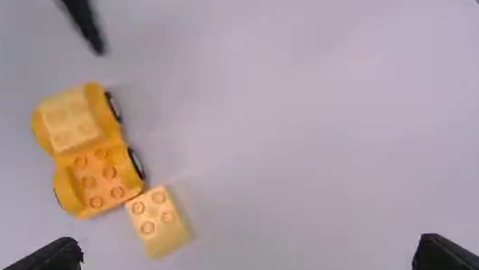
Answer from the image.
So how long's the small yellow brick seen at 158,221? Around 4.9 centimeters, longest side.
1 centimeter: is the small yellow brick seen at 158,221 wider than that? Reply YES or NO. YES.
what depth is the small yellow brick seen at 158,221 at The depth is 25.6 centimeters.
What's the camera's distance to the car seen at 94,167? 25.9 centimeters from the camera.
